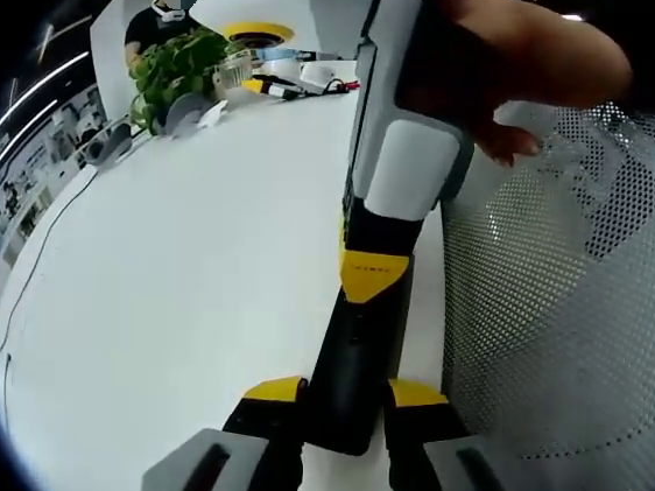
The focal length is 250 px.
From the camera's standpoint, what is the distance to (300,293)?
0.537 ft

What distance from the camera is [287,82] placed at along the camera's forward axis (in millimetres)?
491

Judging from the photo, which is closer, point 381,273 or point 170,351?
point 381,273

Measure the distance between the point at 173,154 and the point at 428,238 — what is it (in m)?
0.427

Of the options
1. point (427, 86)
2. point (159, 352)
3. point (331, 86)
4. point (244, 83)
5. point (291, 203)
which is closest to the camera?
point (427, 86)

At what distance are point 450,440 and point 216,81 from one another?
687 millimetres

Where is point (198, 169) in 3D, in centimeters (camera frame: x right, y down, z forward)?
(-18.0, -10.6, 29.7)

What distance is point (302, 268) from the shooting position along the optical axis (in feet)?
0.581

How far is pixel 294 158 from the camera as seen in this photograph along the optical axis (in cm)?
28.6

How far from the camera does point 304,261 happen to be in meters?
0.181

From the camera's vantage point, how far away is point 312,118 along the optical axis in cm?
38.2

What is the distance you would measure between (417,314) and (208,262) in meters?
0.164

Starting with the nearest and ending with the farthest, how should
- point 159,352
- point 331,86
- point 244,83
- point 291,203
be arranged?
point 159,352, point 291,203, point 244,83, point 331,86

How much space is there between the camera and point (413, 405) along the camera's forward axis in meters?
0.072

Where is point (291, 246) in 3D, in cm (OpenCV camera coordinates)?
(-2.8, 0.1, 19.1)

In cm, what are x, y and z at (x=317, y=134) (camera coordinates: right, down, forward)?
(-1.6, -16.0, 33.0)

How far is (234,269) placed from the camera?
180mm

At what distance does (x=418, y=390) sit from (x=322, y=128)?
1.166ft

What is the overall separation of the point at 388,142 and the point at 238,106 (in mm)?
590

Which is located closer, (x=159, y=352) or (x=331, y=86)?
(x=159, y=352)

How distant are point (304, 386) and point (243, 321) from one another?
72mm

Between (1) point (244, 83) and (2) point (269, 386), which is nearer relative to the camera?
(2) point (269, 386)

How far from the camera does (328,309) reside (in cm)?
15.4
